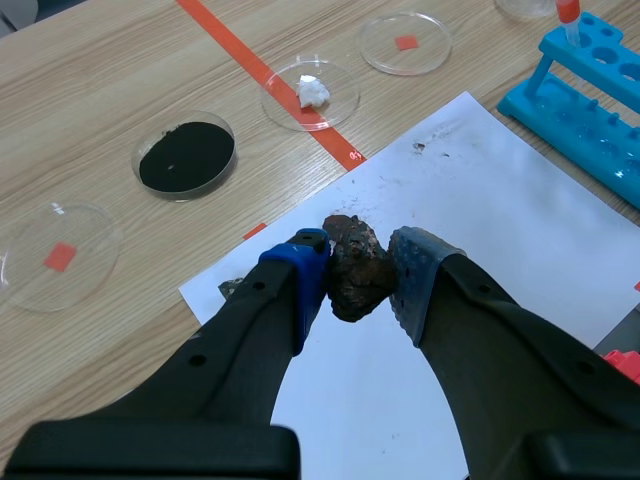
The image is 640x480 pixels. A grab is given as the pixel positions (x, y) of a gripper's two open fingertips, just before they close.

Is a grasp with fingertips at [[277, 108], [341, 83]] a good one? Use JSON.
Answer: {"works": true}

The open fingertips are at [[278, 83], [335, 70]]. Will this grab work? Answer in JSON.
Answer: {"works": false, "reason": "slips"}

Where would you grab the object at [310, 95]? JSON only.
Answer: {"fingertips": [[285, 97], [339, 92]]}

